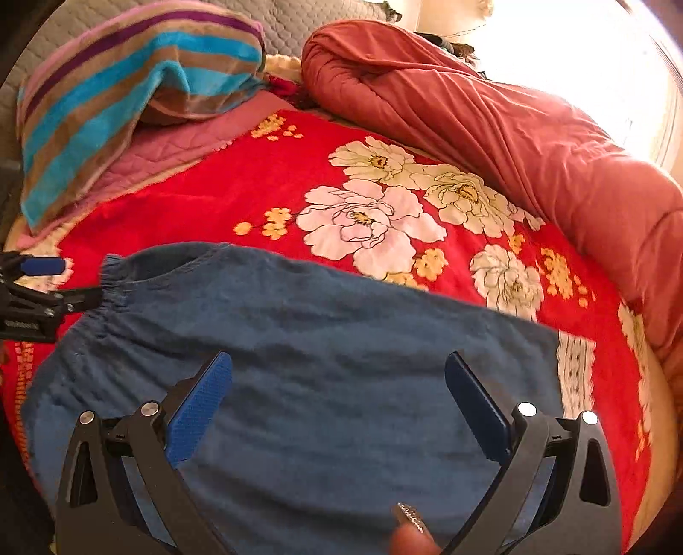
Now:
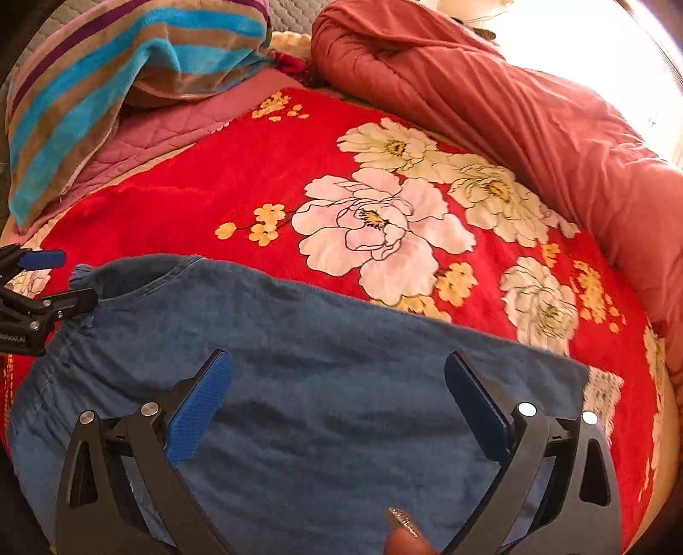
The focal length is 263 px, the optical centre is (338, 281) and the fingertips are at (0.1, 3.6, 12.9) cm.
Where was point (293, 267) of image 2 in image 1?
[301, 253]
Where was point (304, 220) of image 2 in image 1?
[306, 220]
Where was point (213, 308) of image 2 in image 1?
[242, 280]
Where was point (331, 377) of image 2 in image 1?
[335, 334]
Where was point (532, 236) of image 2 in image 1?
[499, 229]
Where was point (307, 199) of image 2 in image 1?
[307, 204]
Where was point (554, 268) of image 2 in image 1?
[520, 254]
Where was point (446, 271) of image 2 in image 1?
[422, 255]
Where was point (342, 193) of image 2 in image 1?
[336, 199]
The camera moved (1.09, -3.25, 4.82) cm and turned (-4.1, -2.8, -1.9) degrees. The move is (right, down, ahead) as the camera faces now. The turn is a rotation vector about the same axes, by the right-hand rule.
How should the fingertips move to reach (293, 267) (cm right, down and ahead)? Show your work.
In image 1: (301, 253)
Lens distortion: small
Corrected for the turn = (301, 253) rotated by (4.1, 2.8, 1.9) degrees = (315, 233)
Parallax in y = 233 − 267 = -34 px
Pixels from centre = 233 − 281 = -48 px
Depth = (focal length × move down − pixels from centre × move ahead) ÷ parallax = (263 × (-3.25) − (-48) × 4.82) ÷ (-34) = (-854.75 − (-231.36)) ÷ (-34) = -623.39 ÷ (-34) = 18.3 cm
Right of the camera = (x − centre x) × depth ÷ focal length = (293 − 338) × 18.3 ÷ 263 = -3.1 cm
Down from the camera = (y − centre y) × depth ÷ focal length = (267 − 281) × 18.3 ÷ 263 = -1.0 cm
From the fingertips = (right, down, depth) − fingertips = (-3.1, -1.0, 18.3) − (0.1, 3.6, 12.9) = (-3.2, -4.6, 5.4) cm
If I closed now, would that point be between the fingertips? no
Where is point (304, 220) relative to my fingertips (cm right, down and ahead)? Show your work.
In image 1: (306, 220)
Lens distortion: small
Corrected for the turn = (306, 220) rotated by (4.1, 2.8, 1.9) degrees = (321, 199)
Parallax in y = 199 − 220 = -21 px
Pixels from centre = 199 − 281 = -82 px
Depth = (focal length × move down − pixels from centre × move ahead) ÷ parallax = (263 × (-3.25) − (-82) × 4.82) ÷ (-21) = (-854.75 − (-395.24)) ÷ (-21) = -459.51 ÷ (-21) = 21.9 cm
Right of the camera = (x − centre x) × depth ÷ focal length = (304 − 338) × 21.9 ÷ 263 = -2.8 cm
Down from the camera = (y − centre y) × depth ÷ focal length = (220 − 281) × 21.9 ÷ 263 = -5.1 cm
From the fingertips = (right, down, depth) − fingertips = (-2.8, -5.1, 21.9) − (0.1, 3.6, 12.9) = (-2.9, -8.7, 9.0) cm
If I closed now, would that point be between the fingertips? no
